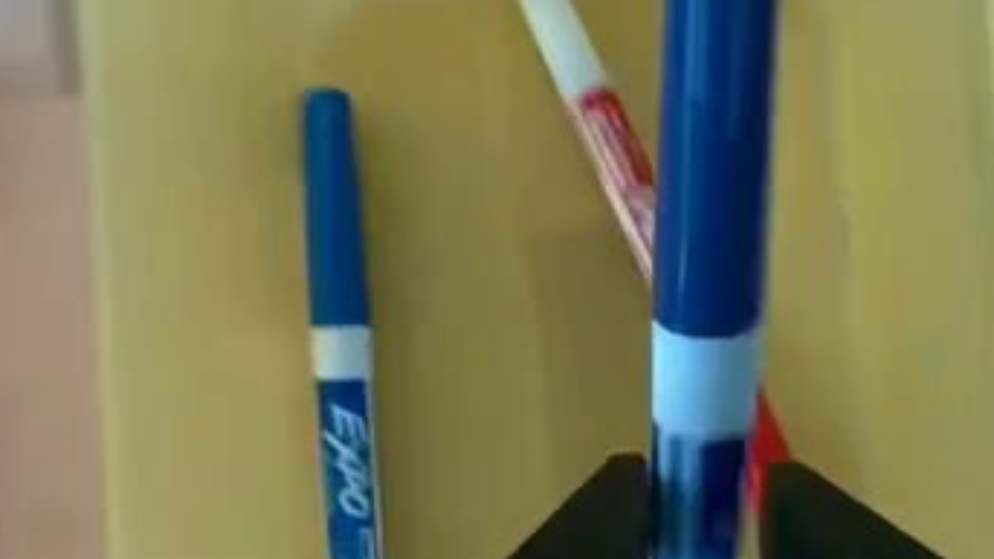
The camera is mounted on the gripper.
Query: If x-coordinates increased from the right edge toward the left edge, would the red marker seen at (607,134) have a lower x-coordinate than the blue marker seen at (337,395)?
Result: yes
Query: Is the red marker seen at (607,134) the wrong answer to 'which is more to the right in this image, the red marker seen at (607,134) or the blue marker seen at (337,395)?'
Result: no
